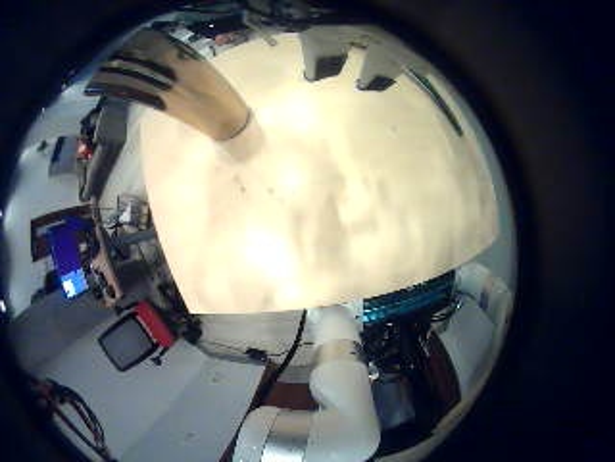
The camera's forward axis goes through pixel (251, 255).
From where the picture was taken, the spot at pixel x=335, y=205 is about 22 centimetres away.
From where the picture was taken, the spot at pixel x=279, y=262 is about 28 centimetres away.
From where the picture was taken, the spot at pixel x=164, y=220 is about 37 centimetres away.
